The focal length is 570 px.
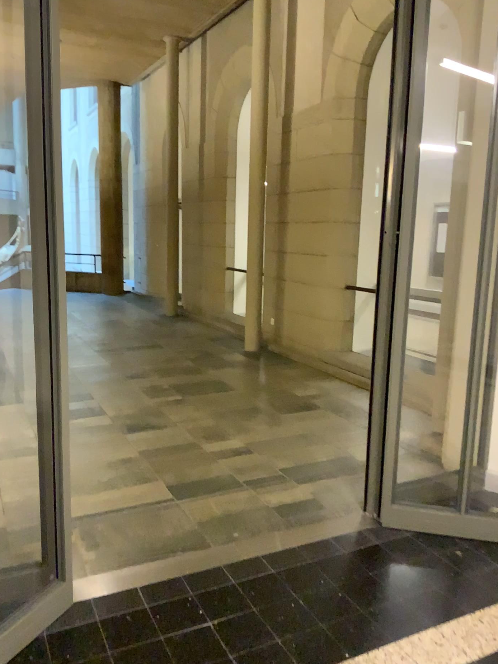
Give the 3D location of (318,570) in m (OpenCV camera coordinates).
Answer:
(0.32, 1.11, 2.68)

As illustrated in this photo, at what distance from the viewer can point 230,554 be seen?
9.17ft

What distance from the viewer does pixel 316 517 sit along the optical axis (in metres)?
3.20

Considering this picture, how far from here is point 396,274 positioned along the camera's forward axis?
2888mm

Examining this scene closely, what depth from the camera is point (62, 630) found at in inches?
88.2

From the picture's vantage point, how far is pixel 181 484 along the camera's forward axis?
11.6ft

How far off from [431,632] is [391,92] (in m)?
2.46

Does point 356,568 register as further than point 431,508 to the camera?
No

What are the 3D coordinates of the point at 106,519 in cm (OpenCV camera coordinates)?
(-76, 101, 309)

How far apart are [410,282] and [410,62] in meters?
1.06

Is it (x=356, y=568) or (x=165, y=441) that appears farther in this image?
(x=165, y=441)

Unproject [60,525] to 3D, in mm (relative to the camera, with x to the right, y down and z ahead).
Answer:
(-786, 805, 2403)

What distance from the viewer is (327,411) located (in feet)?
16.4

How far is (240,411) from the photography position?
193 inches

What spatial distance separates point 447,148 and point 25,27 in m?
1.91

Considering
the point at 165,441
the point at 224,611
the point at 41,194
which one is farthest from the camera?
the point at 165,441

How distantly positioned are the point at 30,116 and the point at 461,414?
239 centimetres

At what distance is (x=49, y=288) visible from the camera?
83.7 inches

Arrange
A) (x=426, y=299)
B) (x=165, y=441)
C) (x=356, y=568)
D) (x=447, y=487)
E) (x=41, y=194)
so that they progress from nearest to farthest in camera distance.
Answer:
(x=41, y=194) → (x=356, y=568) → (x=426, y=299) → (x=447, y=487) → (x=165, y=441)

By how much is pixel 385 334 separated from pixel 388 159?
2.95ft

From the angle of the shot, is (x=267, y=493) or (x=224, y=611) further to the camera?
(x=267, y=493)

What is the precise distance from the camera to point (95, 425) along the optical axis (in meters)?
4.47

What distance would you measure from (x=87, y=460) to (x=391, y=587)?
215cm
